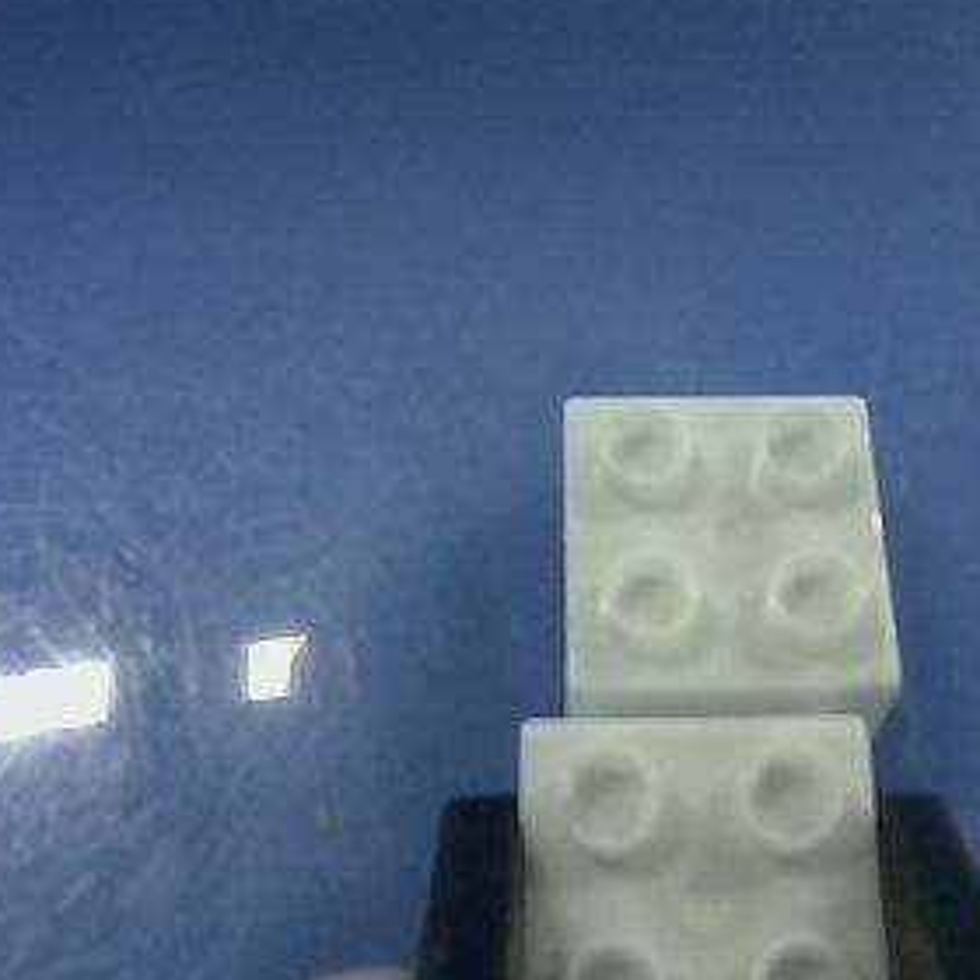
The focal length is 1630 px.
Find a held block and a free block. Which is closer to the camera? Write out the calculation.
Held block: pixel (705, 908), depth: about 14.1 cm
Free block: pixel (726, 561), depth: about 16.2 cm
Depths: 14.1 < 16.2
Closer: held block
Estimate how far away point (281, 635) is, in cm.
17.8
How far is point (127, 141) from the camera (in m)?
0.214
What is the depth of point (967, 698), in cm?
17.6
